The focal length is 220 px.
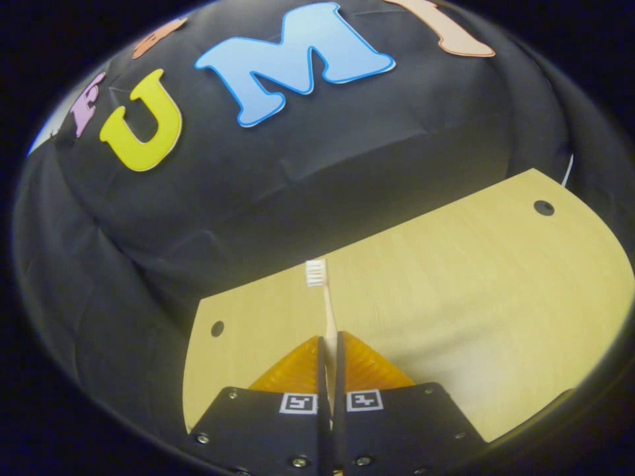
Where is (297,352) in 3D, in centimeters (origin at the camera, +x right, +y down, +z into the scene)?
(-1.4, 8.4, 11.9)

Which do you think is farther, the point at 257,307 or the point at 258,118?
the point at 257,307

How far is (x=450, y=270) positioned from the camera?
325 mm

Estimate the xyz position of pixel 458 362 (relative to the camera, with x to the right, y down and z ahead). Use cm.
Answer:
(19.9, 20.3, 20.4)

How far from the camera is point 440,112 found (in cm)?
31.5

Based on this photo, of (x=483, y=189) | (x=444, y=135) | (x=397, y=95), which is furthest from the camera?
(x=483, y=189)

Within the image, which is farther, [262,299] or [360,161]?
[262,299]

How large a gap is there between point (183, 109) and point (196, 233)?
16.02 inches

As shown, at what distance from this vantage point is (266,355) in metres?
0.362

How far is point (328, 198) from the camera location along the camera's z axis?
484mm

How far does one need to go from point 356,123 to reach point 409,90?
14.7 cm

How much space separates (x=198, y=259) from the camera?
25.01 inches

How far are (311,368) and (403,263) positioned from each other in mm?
341

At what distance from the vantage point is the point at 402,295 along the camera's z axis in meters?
0.342

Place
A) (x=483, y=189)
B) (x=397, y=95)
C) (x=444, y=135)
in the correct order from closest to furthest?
(x=397, y=95)
(x=444, y=135)
(x=483, y=189)

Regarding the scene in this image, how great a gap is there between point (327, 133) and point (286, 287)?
1.317 ft

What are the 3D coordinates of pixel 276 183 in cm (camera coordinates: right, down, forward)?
(-9.6, -14.2, 46.9)

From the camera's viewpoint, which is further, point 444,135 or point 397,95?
point 444,135

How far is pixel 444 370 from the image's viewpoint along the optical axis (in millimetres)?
206

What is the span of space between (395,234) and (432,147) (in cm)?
24.2

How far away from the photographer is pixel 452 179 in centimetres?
41.2

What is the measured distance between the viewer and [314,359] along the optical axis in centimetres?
11.0

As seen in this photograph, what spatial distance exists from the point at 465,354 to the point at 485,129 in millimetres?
525
